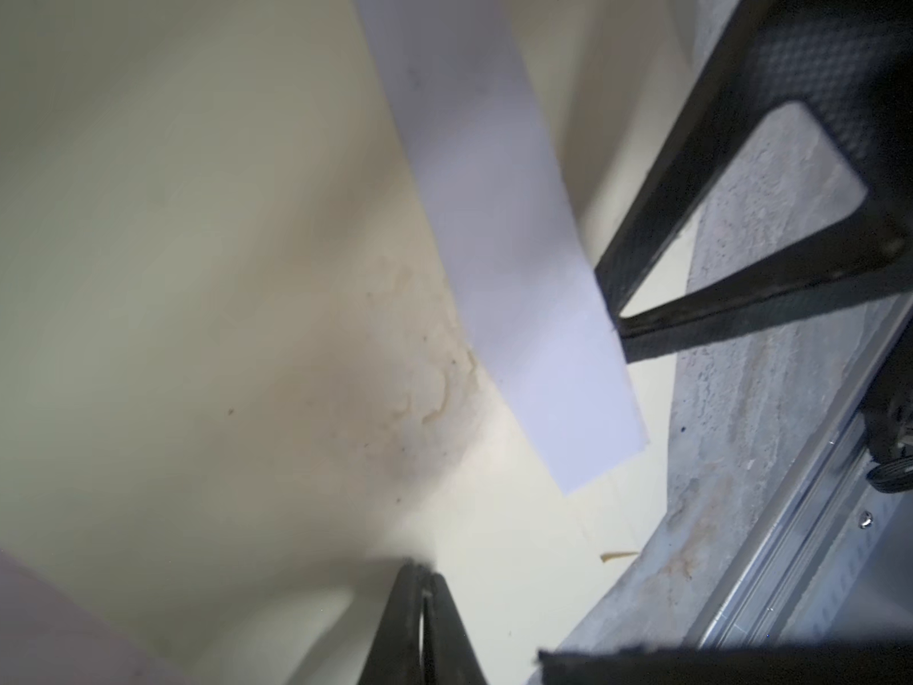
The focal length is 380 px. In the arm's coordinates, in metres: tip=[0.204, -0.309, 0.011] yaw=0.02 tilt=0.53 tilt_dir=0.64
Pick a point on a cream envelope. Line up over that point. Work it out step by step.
Cream envelope: pixel (157, 266)
Where the gripper would land: (410, 576)
Offset right in the picture: about -0.047 m
Offset up in the picture: about 0.070 m
Picture right, in the arm's axes = (cos(yaw), sin(yaw)) = (cos(0.02), sin(0.02)) = (1.000, 0.020)
Picture up, in the arm's axes = (-sin(yaw), cos(yaw)) = (-0.020, 1.000)
Move = offset right * picture right + offset up * picture up = -0.047 * (1.000, 0.020) + 0.070 * (-0.020, 1.000) = (-0.048, 0.069) m
Goal = tip + move = (0.204, -0.309) + (-0.048, 0.069) = (0.156, -0.240) m
Length of the move = sqrt((-0.048)^2 + 0.069^2) = 0.084 m
Lined up before the move (within 0.02 m)? 0.084 >= 0.02, so no
